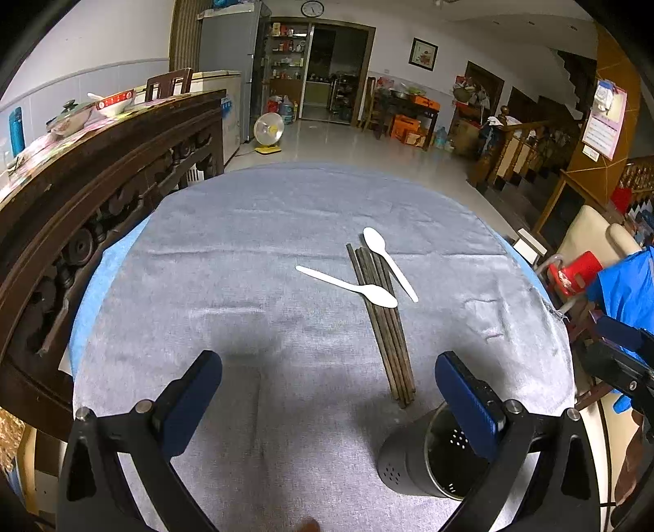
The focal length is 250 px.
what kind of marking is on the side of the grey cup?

rows of small holes

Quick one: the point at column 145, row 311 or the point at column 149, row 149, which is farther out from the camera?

point at column 149, row 149

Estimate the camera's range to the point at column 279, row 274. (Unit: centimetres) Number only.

33.8

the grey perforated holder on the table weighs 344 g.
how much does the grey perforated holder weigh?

344 g

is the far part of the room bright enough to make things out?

yes, it's fairly well lit

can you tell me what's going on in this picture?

a two-armed gripper is held over a round table with a grey cloth, where two white spoons, some brown chopsticks and a tipped-over grey holder are lying, with a home interior behind.

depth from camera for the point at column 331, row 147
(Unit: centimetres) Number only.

269.5

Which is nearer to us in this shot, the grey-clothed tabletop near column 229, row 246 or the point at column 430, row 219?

grey-clothed tabletop near column 229, row 246

